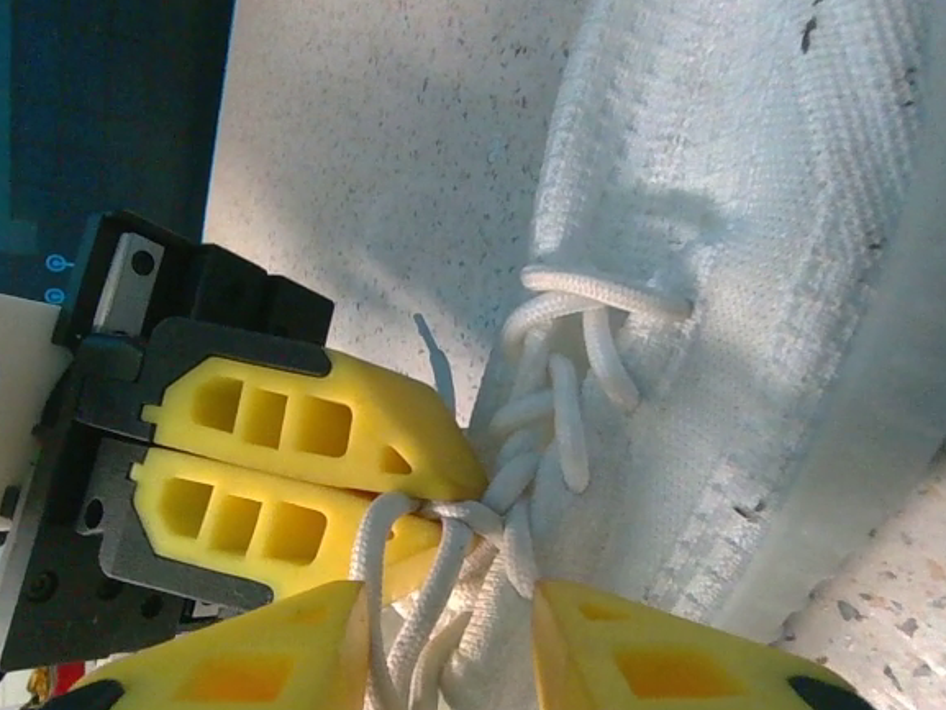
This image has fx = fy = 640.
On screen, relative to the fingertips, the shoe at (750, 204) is higher.
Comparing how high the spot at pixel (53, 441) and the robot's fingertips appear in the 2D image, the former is higher.
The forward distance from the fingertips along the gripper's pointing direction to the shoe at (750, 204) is 4.2 cm.
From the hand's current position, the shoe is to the right.
